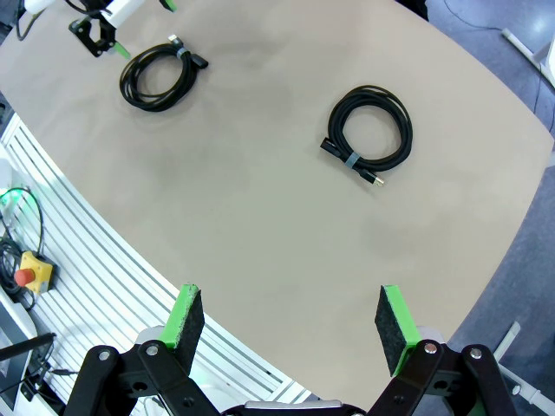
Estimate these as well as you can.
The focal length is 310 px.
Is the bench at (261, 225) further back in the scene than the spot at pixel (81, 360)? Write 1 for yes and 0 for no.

0

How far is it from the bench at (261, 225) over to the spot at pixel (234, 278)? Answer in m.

0.083 m or so.

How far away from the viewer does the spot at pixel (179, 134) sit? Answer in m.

0.447 m.

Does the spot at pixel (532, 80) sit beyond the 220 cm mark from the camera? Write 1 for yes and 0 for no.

0

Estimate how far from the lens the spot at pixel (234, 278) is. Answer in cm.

42.8 cm, roughly.

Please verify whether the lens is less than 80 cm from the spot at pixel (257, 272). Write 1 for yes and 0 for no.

1

